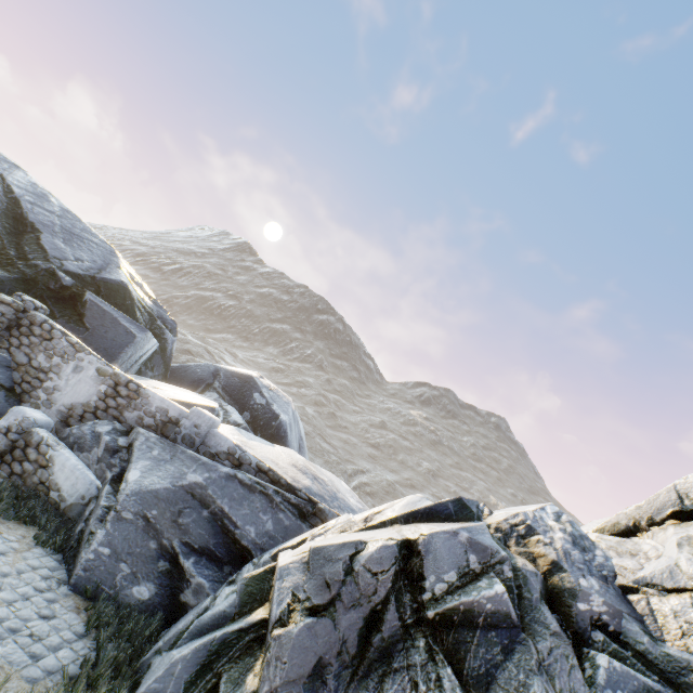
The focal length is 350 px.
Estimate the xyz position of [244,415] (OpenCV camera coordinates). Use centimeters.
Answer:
(-531, 357, 1798)

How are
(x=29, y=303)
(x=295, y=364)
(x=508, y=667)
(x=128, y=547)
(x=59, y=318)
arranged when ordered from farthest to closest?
(x=295, y=364)
(x=59, y=318)
(x=29, y=303)
(x=128, y=547)
(x=508, y=667)

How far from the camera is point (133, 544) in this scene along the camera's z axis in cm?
629

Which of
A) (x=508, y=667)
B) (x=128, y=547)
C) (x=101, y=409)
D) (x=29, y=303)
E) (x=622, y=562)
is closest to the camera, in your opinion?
(x=508, y=667)

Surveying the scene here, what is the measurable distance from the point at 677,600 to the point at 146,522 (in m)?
7.95

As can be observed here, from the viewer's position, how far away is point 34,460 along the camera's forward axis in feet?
25.2

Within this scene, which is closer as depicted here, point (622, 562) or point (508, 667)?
point (508, 667)

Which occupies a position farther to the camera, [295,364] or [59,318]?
[295,364]

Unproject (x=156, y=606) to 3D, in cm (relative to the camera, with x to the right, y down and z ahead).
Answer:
(-332, 454, 605)

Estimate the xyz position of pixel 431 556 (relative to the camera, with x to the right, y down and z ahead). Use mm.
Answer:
(1093, 2695, 4457)

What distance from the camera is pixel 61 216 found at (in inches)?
572

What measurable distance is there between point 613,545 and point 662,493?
1.51m

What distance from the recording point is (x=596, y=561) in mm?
4797

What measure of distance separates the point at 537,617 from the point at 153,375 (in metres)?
17.9

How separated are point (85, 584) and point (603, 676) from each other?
728 cm

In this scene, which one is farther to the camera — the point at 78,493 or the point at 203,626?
the point at 78,493

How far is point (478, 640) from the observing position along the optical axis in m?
3.84

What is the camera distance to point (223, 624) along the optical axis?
16.3ft

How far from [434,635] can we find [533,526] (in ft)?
7.91

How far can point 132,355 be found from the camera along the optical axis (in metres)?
13.5

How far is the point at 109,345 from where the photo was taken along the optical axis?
1235 centimetres

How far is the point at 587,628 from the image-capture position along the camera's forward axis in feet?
13.1

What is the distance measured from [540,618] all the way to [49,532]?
825cm
